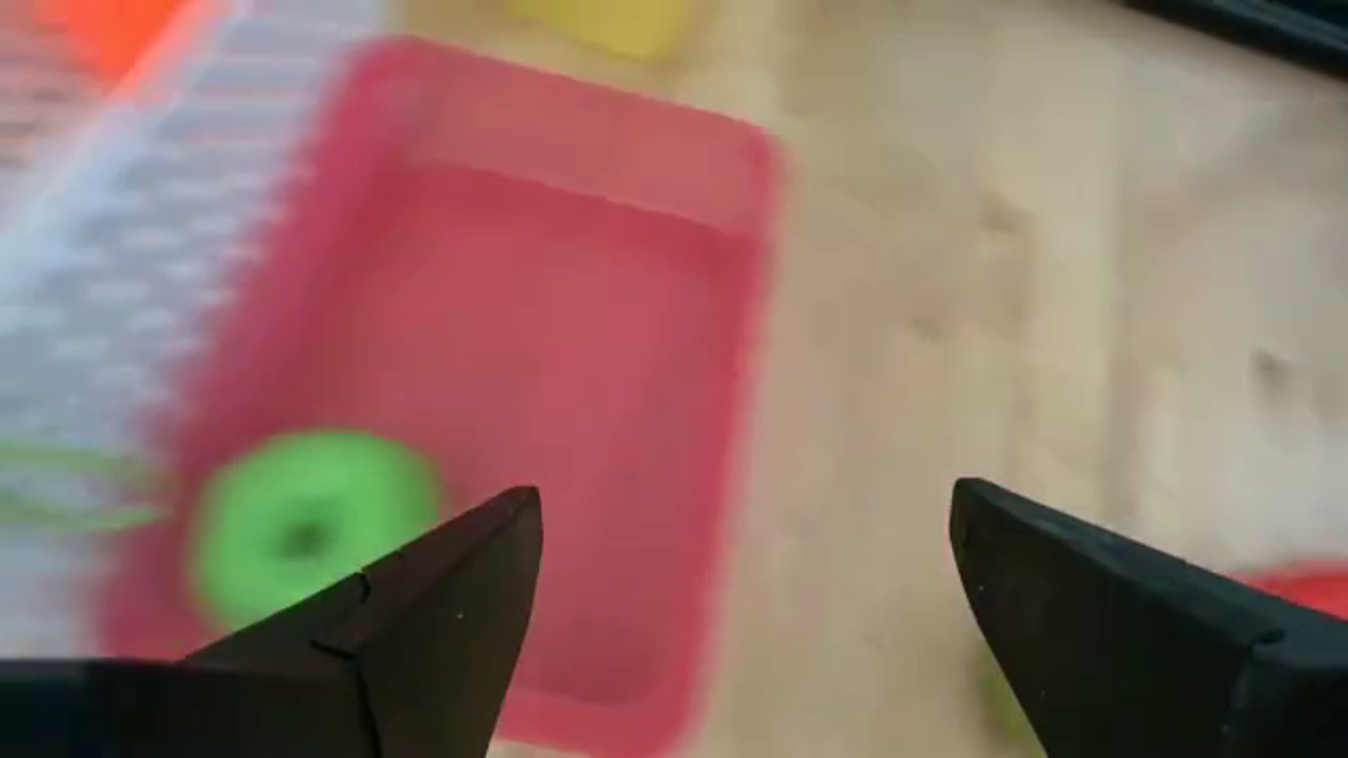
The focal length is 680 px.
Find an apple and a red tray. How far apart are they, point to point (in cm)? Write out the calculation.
Apple: pixel (329, 495), depth ≈ 21.5 cm
Red tray: pixel (493, 312), depth ≈ 32.0 cm
Gap across the image ≈ 7.3 cm
Depth gap = 32.0 - 21.5 = 10.5 cm
Total distance = sqrt(gap across the image^2 + depth gap^2) = sqrt(7.3^2 + 10.5^2) = 12.8 cm
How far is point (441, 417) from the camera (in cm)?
30.0
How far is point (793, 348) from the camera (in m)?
0.34
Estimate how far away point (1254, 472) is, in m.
0.35
